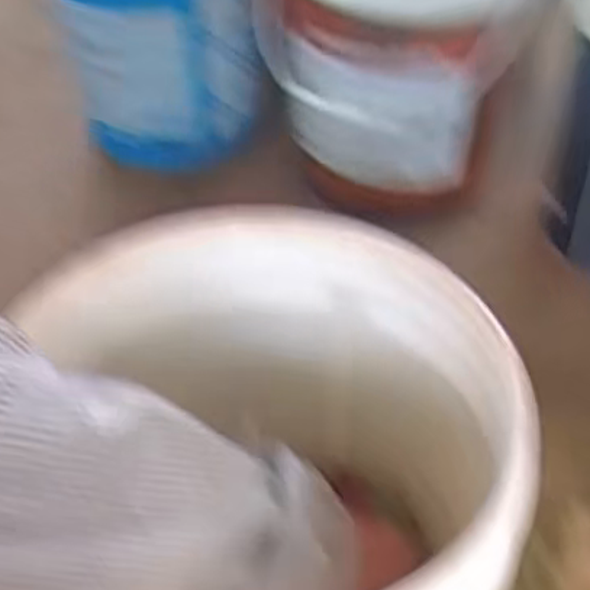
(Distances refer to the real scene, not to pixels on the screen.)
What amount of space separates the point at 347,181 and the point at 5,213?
1.622 ft

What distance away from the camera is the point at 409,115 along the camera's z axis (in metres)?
1.005

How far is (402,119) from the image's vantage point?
40.04 inches

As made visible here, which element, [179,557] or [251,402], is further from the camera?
[251,402]

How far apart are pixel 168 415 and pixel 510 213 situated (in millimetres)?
739

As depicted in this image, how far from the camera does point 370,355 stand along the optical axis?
0.602 metres

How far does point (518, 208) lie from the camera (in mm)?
1053

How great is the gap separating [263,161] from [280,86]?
0.136 metres

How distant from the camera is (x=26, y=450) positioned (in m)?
0.332

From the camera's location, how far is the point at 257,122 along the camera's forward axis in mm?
1154

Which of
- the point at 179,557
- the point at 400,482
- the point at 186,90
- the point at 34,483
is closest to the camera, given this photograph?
the point at 34,483

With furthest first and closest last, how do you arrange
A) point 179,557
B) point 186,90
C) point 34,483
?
point 186,90
point 179,557
point 34,483

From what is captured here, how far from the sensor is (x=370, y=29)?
903 mm

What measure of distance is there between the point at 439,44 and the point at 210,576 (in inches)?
26.36

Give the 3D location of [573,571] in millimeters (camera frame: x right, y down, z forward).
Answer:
(252, 250, 774)

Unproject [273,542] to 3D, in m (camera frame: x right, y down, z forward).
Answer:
(-0.011, 0.130, 0.455)

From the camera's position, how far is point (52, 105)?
4.017 ft

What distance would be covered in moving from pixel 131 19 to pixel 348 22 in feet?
0.929

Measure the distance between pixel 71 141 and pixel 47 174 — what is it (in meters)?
0.061

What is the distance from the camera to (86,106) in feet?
3.919

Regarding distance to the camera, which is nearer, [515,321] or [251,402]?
[251,402]

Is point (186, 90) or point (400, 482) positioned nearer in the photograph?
point (400, 482)

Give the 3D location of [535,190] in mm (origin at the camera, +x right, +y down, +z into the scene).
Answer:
(282, -122, 1025)
